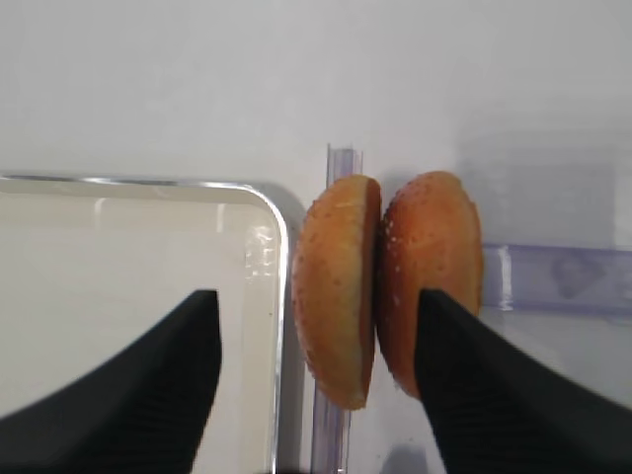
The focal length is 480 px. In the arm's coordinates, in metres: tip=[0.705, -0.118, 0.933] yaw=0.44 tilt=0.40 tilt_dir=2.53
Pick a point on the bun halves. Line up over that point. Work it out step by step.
Bun halves: pixel (390, 287)
Spot straight below the gripper: (338, 296)
Gap right in the picture ≈ 0.015 m
Gap up in the picture ≈ -0.001 m
Picture right, in the arm's axes = (cos(yaw), sin(yaw)) = (cos(0.44), sin(0.44)) = (0.905, 0.426)
Picture up, in the arm's axes = (-sin(yaw), cos(yaw)) = (-0.426, 0.905)
Move = gap right · picture right + gap up · picture up = 0.015 · (0.905, 0.426) + (-0.001) · (-0.426, 0.905) = (0.014, 0.005) m
New position = tip + move = (0.705, -0.118) + (0.014, 0.005) = (0.719, -0.113) m
Distance to move = √(0.014² + 0.005²) = 0.015 m
Lined up before the move (within 0.02 m)? 0.015 < 0.02, so yes
